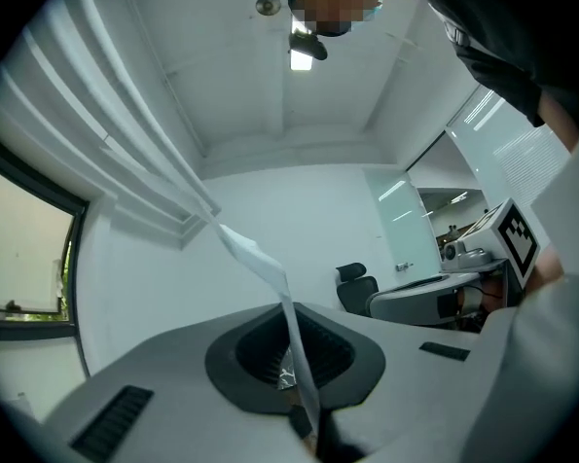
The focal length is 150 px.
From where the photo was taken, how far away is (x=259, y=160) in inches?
82.32

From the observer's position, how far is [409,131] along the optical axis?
1.618 metres

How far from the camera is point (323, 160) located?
7.046ft

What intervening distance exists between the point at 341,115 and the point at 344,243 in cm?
227.4

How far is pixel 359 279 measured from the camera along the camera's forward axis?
1404 millimetres

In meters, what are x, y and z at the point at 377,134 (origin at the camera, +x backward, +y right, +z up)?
(-2.301, 1.687, 1.883)

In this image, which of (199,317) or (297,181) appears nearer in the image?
(199,317)

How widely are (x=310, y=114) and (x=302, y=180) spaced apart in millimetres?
1326

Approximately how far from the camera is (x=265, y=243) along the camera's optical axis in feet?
5.290

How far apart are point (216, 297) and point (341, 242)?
1526 mm

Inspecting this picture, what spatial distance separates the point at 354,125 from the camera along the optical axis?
2.288 m

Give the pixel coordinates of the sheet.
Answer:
[269, 270]

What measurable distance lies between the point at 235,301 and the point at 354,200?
1874 millimetres

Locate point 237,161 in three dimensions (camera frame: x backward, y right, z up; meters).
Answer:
(-2.069, -0.788, 1.072)

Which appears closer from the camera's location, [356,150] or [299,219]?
[299,219]

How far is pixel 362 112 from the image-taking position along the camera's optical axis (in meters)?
1.962

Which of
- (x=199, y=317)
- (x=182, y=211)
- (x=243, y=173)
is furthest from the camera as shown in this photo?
(x=243, y=173)

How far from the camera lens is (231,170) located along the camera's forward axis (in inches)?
79.65
